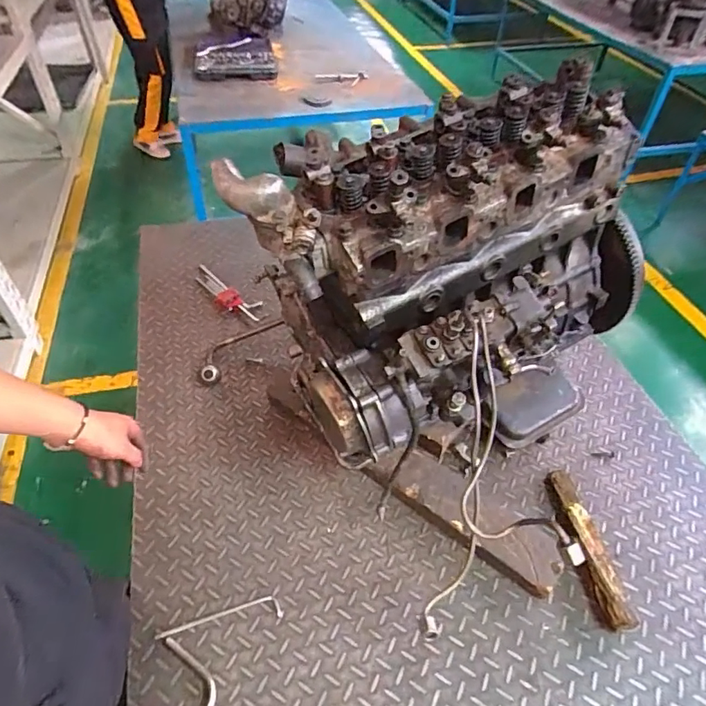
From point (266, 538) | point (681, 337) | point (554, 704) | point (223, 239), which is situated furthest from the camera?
point (681, 337)

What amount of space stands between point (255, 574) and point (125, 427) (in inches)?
13.23

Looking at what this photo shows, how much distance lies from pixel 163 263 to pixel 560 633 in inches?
47.52

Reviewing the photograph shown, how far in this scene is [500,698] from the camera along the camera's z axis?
693 millimetres

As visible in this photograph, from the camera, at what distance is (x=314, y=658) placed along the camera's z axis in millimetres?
719

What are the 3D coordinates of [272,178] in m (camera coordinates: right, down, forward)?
(-0.094, -0.204, 0.576)

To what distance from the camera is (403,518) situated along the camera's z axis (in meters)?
0.870

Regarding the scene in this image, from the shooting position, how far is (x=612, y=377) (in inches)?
43.01

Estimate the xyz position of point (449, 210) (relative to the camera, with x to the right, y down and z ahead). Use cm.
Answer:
(12.0, -17.8, 61.4)

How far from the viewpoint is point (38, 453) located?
1.689 meters

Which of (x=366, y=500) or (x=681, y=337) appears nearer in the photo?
(x=366, y=500)

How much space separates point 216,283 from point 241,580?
73.0 centimetres

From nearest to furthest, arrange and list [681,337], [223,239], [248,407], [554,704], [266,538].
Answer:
[554,704]
[266,538]
[248,407]
[223,239]
[681,337]

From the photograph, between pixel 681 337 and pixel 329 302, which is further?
pixel 681 337

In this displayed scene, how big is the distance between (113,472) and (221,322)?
54.4 centimetres

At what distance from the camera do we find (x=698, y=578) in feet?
2.669

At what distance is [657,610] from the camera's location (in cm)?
77.8

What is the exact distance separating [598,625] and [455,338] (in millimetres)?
530

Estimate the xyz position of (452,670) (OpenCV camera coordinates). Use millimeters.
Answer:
(144, 460, 713)

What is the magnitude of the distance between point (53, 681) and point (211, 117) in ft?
7.594

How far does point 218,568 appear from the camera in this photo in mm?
802

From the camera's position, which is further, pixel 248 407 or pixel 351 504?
pixel 248 407

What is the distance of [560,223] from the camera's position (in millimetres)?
727
